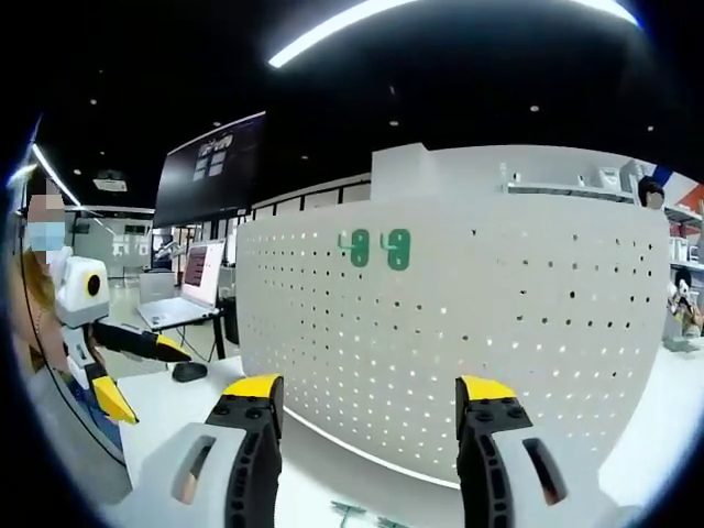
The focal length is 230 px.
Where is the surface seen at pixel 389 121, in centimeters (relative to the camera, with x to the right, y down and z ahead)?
(30.2, -183.1, 244.0)

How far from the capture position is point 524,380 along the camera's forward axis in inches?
6.68

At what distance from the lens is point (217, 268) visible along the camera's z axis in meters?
0.68

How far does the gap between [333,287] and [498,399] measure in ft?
0.81

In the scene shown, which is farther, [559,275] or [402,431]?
[402,431]

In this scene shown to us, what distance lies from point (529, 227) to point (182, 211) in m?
0.96

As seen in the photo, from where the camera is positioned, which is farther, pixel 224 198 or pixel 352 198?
pixel 352 198

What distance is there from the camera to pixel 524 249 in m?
0.17

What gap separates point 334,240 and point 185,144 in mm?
924

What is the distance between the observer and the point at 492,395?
0.08 meters

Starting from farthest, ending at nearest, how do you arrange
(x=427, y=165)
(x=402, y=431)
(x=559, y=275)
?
(x=427, y=165) > (x=402, y=431) > (x=559, y=275)

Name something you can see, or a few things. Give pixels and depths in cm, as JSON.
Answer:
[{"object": "large dark screen", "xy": [213, 165], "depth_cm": 60.4}, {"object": "pegboard", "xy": [496, 309], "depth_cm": 19.0}, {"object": "dark mouse", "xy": [189, 371], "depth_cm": 40.4}, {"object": "laptop", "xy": [201, 275], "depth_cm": 71.4}]

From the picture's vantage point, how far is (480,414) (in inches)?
2.77

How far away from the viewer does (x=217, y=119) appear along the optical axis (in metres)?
2.09

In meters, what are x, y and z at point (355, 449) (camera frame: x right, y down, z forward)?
(-0.015, 0.284, 0.288)

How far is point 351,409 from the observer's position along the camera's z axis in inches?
11.38

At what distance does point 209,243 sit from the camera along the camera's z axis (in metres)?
0.73
